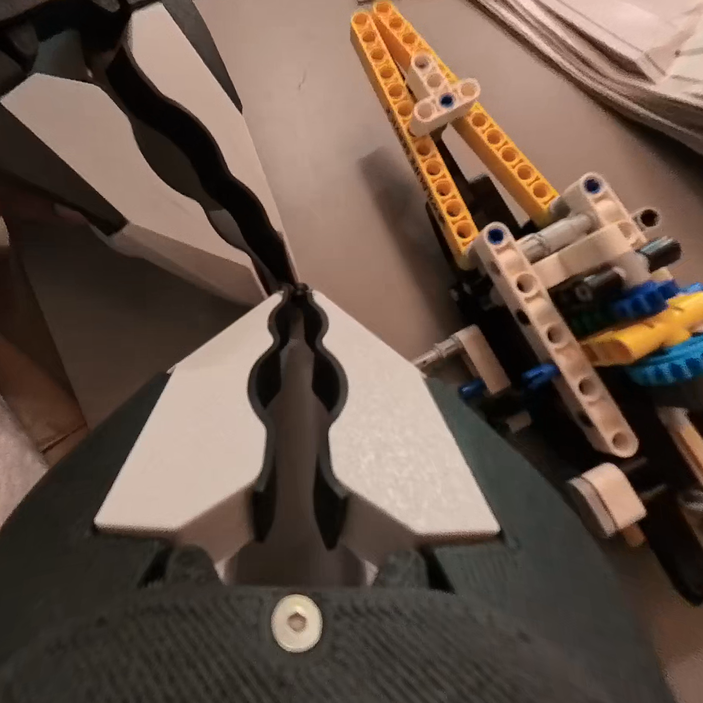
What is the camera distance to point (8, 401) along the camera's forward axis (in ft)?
0.52

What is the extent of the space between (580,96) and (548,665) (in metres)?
0.22

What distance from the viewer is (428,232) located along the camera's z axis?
0.579ft

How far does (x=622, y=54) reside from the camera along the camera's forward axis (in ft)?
0.60

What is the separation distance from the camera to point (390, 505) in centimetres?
7.0

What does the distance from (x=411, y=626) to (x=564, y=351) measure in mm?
93

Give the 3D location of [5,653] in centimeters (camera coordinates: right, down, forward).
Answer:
(-4.2, 3.6, 4.7)

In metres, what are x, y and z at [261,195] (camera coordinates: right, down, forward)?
(-0.034, -0.057, 0.146)

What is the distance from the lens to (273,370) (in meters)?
0.10

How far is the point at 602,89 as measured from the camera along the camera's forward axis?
0.617 feet

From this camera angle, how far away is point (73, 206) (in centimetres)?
10.2

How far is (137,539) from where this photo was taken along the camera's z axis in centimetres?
6.1

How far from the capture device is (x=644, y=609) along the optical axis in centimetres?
14.8

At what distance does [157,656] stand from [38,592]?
0.070 feet

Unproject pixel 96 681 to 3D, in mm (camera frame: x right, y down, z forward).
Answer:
(-28, 35, 43)

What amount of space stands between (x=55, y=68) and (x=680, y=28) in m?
0.24
